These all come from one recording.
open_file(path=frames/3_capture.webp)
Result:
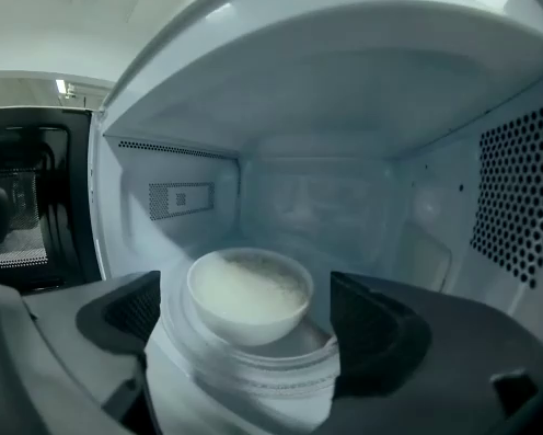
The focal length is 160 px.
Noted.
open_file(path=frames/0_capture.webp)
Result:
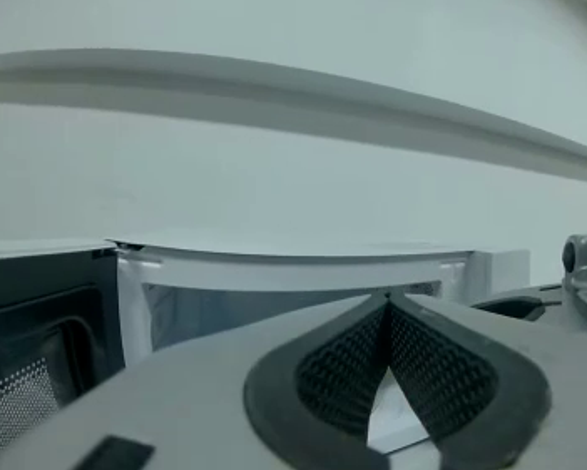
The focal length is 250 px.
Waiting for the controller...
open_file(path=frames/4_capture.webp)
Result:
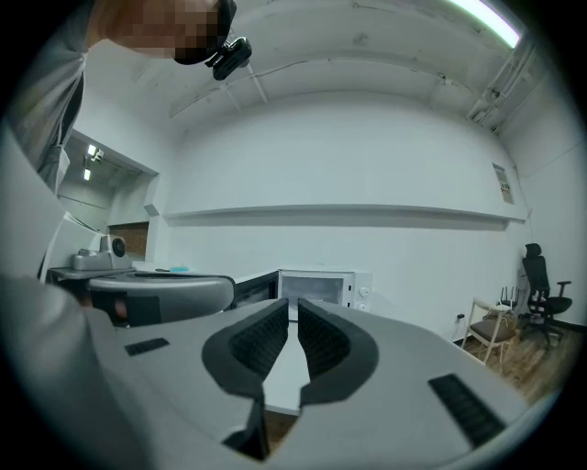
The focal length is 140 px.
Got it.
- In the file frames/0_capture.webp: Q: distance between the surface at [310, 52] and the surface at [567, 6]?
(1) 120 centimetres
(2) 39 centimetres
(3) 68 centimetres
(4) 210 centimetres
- 4
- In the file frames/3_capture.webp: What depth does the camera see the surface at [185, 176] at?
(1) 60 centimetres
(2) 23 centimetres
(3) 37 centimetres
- 2
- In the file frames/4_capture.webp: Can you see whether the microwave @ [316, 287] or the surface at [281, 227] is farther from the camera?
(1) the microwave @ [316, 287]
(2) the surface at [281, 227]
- 2
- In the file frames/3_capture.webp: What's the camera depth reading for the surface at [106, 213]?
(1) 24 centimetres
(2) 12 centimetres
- 2
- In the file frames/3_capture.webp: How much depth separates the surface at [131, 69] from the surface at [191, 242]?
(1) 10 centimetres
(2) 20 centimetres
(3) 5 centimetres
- 2
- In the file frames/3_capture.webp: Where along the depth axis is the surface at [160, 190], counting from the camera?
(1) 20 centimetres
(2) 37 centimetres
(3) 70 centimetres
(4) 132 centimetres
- 1
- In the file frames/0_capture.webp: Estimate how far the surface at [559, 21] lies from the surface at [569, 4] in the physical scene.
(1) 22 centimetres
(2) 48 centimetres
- 2
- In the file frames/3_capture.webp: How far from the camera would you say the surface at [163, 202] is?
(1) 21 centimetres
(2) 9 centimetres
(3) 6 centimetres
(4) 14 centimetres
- 1
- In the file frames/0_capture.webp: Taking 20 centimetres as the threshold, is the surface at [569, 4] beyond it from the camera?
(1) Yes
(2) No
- 1
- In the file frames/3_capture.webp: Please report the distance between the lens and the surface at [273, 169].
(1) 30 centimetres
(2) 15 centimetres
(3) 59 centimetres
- 1
